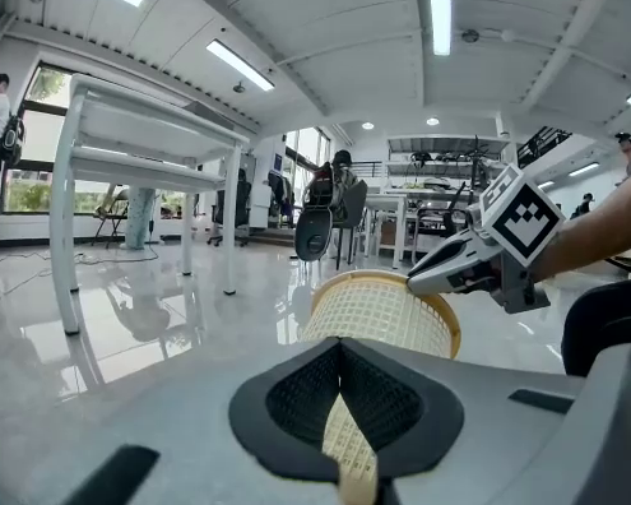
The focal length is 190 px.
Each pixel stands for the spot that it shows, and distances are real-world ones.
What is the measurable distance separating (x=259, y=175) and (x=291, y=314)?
4519 mm

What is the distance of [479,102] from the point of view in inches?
82.94

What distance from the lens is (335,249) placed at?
245.7 cm

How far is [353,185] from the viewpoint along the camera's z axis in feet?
5.173

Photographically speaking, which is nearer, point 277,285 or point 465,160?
point 277,285

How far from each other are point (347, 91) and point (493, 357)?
161.22 inches

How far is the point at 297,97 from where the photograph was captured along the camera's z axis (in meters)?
3.183

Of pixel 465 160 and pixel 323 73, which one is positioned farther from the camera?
pixel 323 73

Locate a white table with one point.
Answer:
[148,138]

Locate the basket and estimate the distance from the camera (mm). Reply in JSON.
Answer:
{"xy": [376, 309], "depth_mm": 238}

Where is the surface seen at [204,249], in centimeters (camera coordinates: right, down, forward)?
(-149.1, -3.0, 244.1)

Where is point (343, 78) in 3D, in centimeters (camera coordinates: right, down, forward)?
(40.4, -292.8, 250.6)

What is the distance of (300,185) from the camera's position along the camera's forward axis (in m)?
5.645

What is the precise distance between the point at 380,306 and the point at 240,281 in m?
1.133

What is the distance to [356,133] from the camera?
5560 mm

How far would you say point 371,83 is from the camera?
2527mm

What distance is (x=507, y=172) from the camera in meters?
0.140

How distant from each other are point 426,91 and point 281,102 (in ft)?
9.413

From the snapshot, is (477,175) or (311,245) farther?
(477,175)
